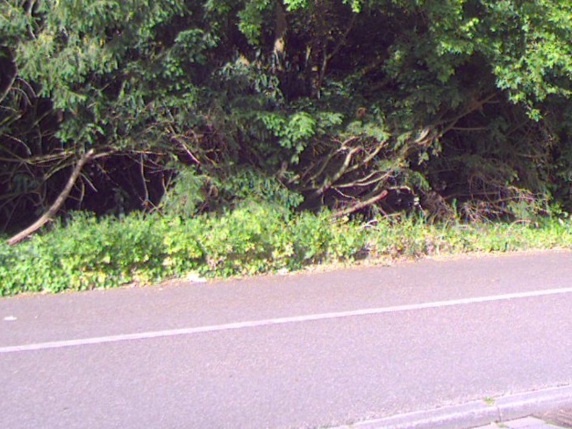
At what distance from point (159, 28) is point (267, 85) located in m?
1.78

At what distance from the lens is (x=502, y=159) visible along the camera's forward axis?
43.4 feet

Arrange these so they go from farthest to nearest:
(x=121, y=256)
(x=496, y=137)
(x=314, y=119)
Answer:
1. (x=496, y=137)
2. (x=314, y=119)
3. (x=121, y=256)

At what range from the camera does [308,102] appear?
11.2 meters

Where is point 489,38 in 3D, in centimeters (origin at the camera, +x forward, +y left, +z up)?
(1106, -266, 220)

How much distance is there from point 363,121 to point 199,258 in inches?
130

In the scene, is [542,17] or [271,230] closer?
[271,230]

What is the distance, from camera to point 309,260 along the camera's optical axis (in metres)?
9.49

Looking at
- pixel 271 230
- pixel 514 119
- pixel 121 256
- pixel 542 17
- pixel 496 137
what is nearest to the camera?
pixel 121 256

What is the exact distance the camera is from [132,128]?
10.7m

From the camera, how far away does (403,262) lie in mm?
9499

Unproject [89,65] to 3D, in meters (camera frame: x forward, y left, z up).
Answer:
(10.95, 2.52, 1.84)

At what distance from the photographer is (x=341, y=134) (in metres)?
11.4

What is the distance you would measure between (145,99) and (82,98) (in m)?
0.98

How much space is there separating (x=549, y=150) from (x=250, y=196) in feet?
26.4

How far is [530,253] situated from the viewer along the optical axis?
10242mm

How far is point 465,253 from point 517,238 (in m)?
1.54

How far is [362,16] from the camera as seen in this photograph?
13622 millimetres

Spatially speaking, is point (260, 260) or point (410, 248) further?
point (410, 248)

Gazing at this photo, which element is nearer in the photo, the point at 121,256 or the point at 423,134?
the point at 121,256

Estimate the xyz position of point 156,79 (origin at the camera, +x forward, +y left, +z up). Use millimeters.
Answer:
(10975, 1660, 1670)

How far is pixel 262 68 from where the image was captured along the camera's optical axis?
1385 cm

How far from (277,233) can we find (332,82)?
4.63m
